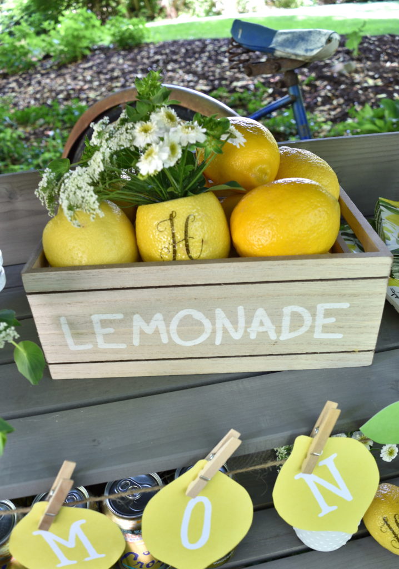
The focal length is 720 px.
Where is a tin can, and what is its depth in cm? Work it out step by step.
Pixel: (73, 498)
Edges: (34, 498), (95, 502)
Size in pixels = sqrt((95 - 34)^2 + (502 - 498)^2) = 61 px
Real size: about 5.7 cm
Depth = focal length * real size / size in pixels = 720 * 5.7 / 61 = 67.3 cm
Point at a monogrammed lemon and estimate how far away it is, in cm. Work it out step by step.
Pixel: (183, 229)
Edges: (136, 233), (228, 227)
Size in pixels = sqrt((228 - 136)^2 + (233 - 227)^2) = 92 px
Real size: about 7.7 cm
Depth = focal length * real size / size in pixels = 720 * 7.7 / 92 = 60.3 cm
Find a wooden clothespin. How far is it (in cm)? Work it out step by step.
Pixel: (320, 435)
Edges: (305, 473), (333, 402)
Size in pixels = sqrt((333 - 305)^2 + (473 - 402)^2) = 76 px
Real size: about 6.6 cm
Depth = focal length * real size / size in pixels = 720 * 6.6 / 76 = 62.5 cm
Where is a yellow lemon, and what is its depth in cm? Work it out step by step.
Pixel: (285, 219)
Edges: (230, 227), (339, 211)
Size in pixels = sqrt((339 - 230)^2 + (227 - 211)^2) = 110 px
Real size: about 9.2 cm
Depth = focal length * real size / size in pixels = 720 * 9.2 / 110 = 60.2 cm
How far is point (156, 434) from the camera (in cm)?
61.7
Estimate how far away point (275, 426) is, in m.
0.620
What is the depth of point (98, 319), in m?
0.617
